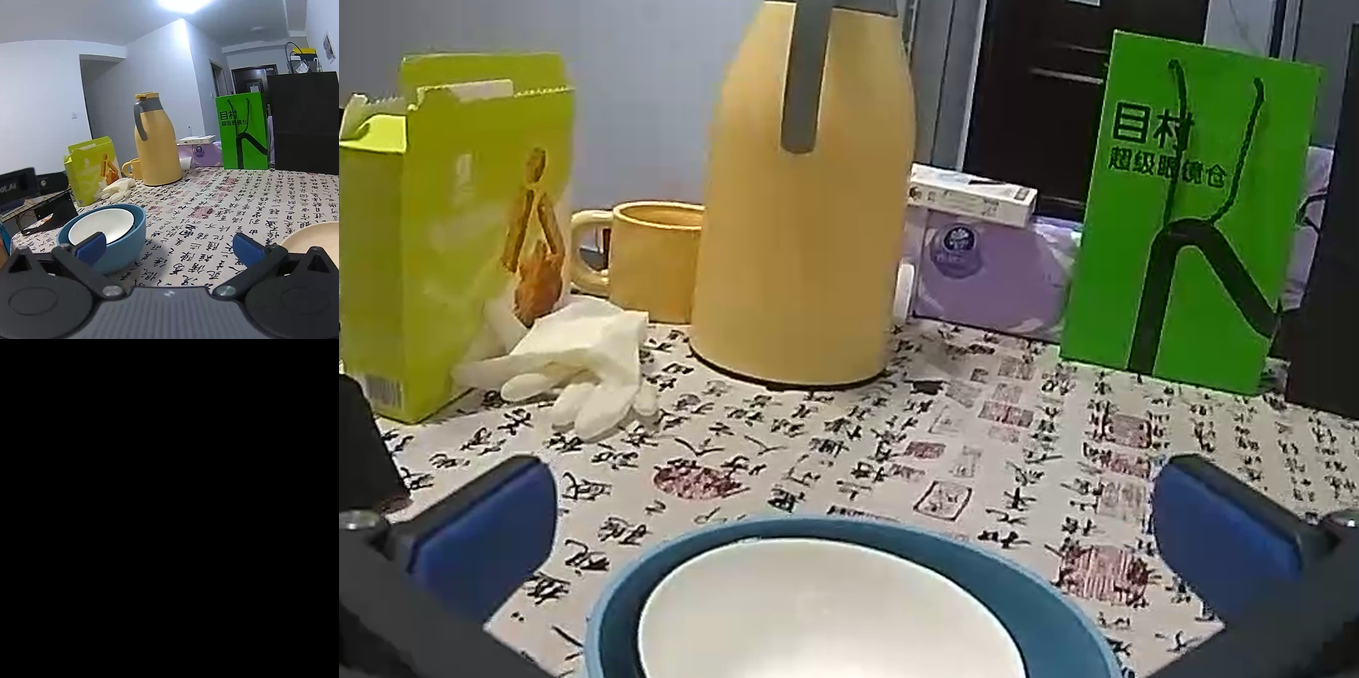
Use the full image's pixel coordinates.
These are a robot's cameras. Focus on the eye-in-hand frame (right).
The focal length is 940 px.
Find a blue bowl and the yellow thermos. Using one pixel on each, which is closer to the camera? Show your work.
Blue bowl: pixel (1068, 635), depth ≈ 27.7 cm
Yellow thermos: pixel (797, 178), depth ≈ 61.5 cm
Comparison: 27.7 < 61.5
Closer to the camera: blue bowl
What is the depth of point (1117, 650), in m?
0.38
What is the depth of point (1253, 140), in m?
0.72
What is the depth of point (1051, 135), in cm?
522.6
